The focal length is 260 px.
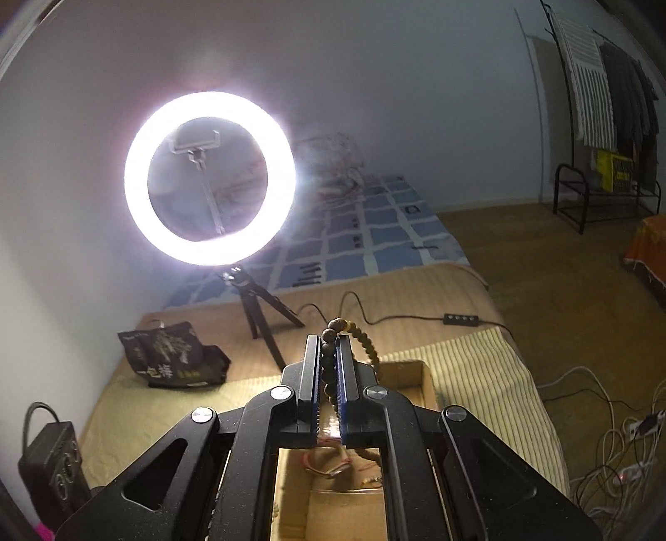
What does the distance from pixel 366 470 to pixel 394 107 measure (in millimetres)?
1608

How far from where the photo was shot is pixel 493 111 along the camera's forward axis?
111.9 cm

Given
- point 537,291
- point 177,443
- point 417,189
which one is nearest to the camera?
point 177,443

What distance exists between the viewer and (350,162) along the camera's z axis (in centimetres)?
100.2

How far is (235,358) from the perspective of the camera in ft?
1.632

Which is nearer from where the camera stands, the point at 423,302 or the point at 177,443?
the point at 177,443

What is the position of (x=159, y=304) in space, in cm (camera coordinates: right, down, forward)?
(-61.3, 10.2, 78.9)

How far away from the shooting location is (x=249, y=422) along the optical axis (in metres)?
0.062

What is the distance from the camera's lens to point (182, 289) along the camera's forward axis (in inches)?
34.18

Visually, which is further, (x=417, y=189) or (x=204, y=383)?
(x=417, y=189)

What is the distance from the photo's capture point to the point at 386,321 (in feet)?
1.585

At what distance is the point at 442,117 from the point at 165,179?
60.80 inches

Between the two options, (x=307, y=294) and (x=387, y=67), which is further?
(x=387, y=67)

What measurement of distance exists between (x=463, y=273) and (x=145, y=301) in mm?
965

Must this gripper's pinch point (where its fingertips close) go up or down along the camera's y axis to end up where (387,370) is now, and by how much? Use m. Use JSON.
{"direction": "down", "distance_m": 0.093}

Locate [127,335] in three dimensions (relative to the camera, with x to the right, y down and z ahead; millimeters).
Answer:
(-417, 122, 406)

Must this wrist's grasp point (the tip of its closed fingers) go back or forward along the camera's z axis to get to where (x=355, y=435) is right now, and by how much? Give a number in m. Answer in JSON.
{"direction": "back", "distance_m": 0.063}

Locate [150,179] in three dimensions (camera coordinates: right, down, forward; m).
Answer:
(-0.254, -0.140, 0.285)

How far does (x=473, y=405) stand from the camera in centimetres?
28.5

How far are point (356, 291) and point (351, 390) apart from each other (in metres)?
0.508

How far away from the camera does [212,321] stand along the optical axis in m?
0.632

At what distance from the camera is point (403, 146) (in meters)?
1.361

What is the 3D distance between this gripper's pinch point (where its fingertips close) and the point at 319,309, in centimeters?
43.7

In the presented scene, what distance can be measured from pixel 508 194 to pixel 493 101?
0.672 m

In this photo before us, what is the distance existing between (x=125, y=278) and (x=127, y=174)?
1.803ft

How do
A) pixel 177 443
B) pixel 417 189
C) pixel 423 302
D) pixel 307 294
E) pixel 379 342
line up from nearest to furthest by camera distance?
pixel 177 443 → pixel 379 342 → pixel 423 302 → pixel 307 294 → pixel 417 189

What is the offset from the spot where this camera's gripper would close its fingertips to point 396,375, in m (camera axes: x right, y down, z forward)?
(0.097, 0.103, 0.206)
